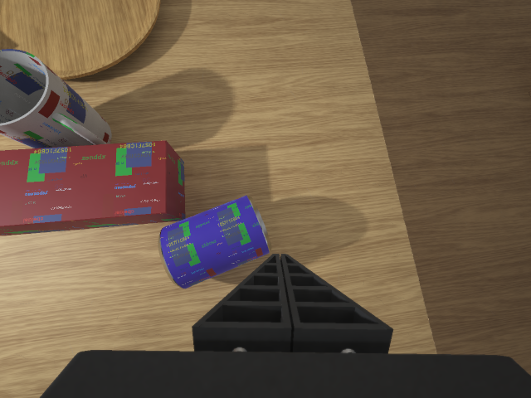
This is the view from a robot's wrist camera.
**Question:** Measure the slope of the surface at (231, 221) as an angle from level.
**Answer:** 15°.

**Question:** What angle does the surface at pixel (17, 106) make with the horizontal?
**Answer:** 88°.

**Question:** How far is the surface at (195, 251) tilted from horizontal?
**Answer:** 8°.

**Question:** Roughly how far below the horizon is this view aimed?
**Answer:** 78°.

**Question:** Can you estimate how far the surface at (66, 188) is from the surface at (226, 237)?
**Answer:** 177mm.

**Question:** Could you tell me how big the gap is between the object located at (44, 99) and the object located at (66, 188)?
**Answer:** 5mm.

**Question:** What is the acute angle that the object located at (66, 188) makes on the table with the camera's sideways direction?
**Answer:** 5°.

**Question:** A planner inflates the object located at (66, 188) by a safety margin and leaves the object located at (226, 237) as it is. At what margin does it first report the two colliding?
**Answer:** 7mm.

